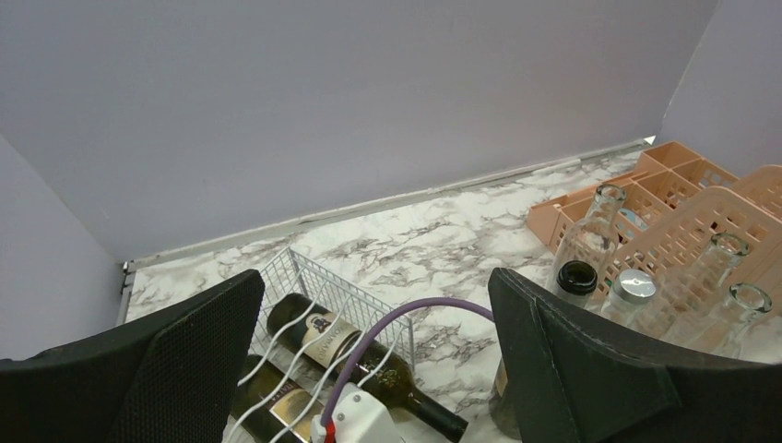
Of the silver cap at pixel (633, 288) or the bottle at pixel (392, 388), which would a right-moving sweep hit last?
=> The silver cap
A horizontal scan of the image sees the silver cap at pixel (633, 288) before the bottle at pixel (392, 388). At which edge, left or right, does the scan finish?
=> Left
